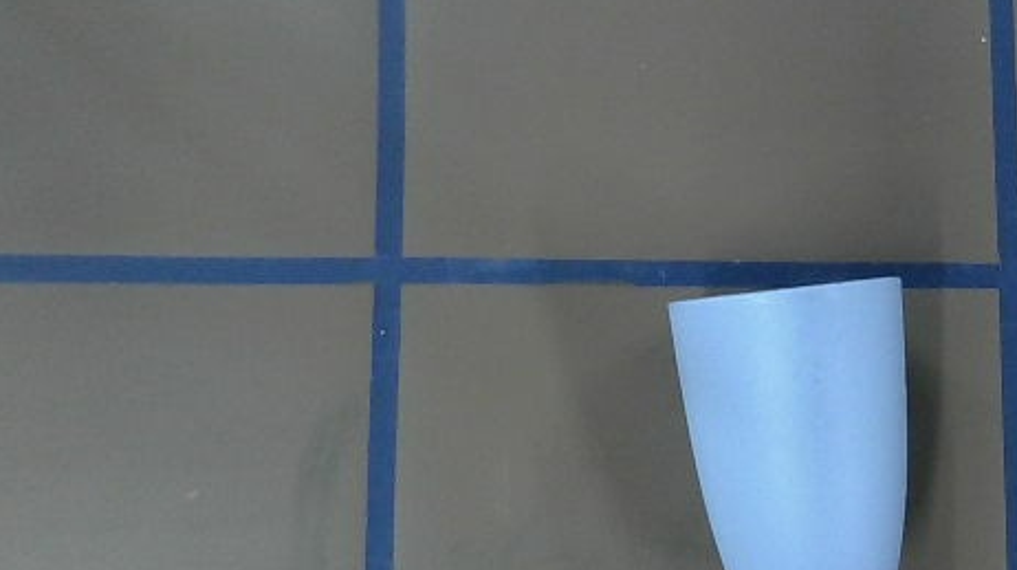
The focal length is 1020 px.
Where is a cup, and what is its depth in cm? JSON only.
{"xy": [791, 373], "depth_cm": 31.6}
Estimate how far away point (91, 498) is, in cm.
35.9
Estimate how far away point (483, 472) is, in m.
0.372
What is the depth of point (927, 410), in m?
0.389
